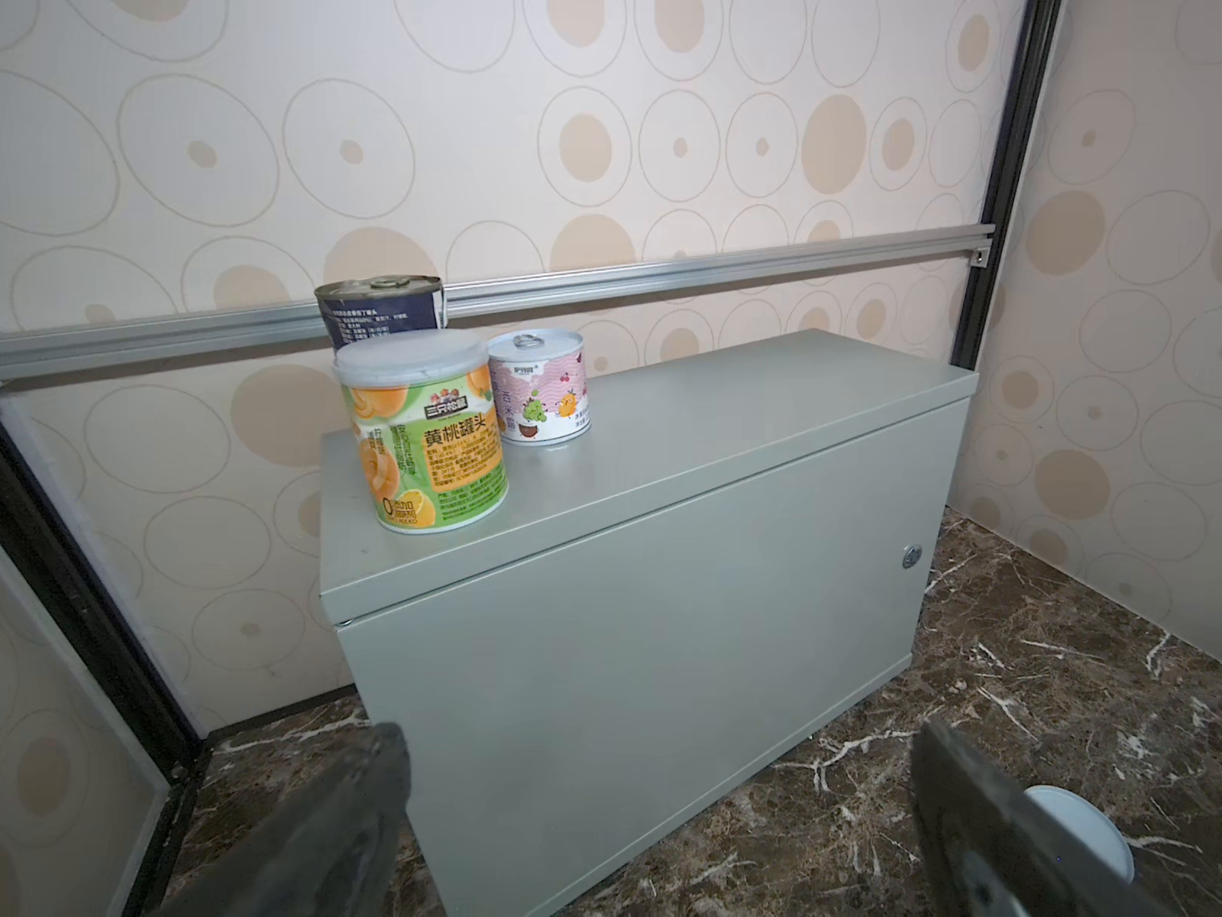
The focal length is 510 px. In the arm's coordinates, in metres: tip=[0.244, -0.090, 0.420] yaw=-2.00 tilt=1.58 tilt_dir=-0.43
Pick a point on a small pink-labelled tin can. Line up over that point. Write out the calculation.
Small pink-labelled tin can: pixel (538, 367)
Going straight down, the gripper lands: below the image
Gap right in the image ≈ -0.081 m
Gap up in the image ≈ 0.278 m
Image right, in the arm's axes = (cos(yaw), sin(yaw)) = (cos(-2.00), sin(-2.00)) = (-0.416, -0.909)
Image up, in the arm's axes = (-sin(yaw), cos(yaw)) = (0.909, -0.416)
Move = gap right × image right + gap up × image up = -0.081 × (-0.416, -0.909) + 0.278 × (0.909, -0.416) = (0.286, -0.042) m
Goal = tip + move = (0.244, -0.090) + (0.286, -0.042) = (0.530, -0.132) m
Length of the move = √(0.286² + (-0.042)²) = 0.289 m
Already lined up (within 0.02 m)? 0.289 ≥ 0.02, so no
